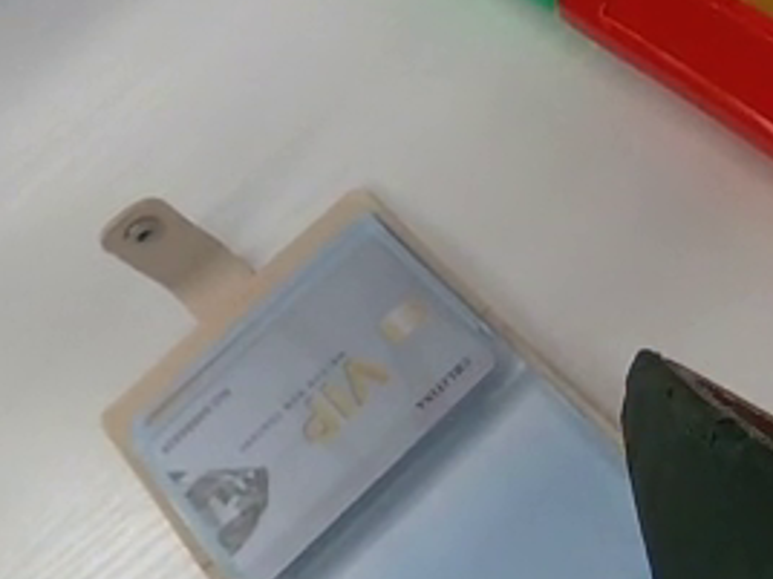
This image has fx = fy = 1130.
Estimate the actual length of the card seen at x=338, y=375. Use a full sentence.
At full length, the card seen at x=338, y=375 measures close to 92mm.
